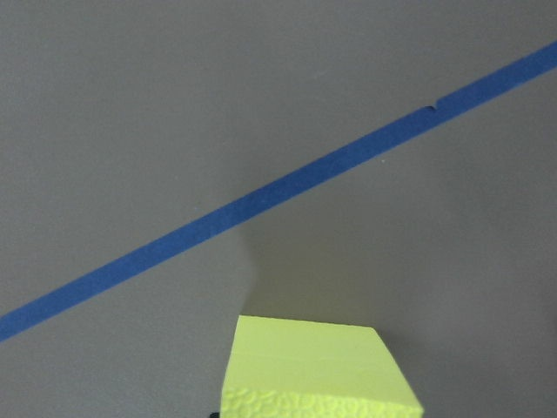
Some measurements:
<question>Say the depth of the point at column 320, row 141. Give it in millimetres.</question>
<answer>About 172 millimetres.</answer>
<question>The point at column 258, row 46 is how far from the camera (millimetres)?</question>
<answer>Approximately 168 millimetres.</answer>
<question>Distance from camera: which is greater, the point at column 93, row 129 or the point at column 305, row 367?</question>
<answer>It would be the point at column 93, row 129.</answer>
